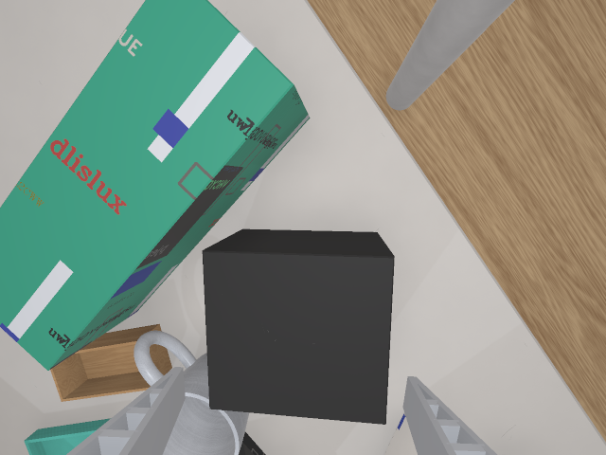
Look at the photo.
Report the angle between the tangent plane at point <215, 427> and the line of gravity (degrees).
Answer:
7°.
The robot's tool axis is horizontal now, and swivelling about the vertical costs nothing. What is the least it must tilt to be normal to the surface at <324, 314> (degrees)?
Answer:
90°.
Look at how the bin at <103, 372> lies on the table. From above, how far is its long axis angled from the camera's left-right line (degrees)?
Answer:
12°.
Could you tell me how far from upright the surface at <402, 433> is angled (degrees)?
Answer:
24°.
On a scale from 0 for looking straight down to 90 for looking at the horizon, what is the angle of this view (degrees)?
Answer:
11°.
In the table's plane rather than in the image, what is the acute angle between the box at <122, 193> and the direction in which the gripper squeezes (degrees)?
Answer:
49°.
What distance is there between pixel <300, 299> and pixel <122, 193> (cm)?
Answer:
10.9 cm.
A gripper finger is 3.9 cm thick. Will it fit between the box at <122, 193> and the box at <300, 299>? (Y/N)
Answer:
N.
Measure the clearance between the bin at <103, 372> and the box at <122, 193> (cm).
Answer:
1.4 cm.
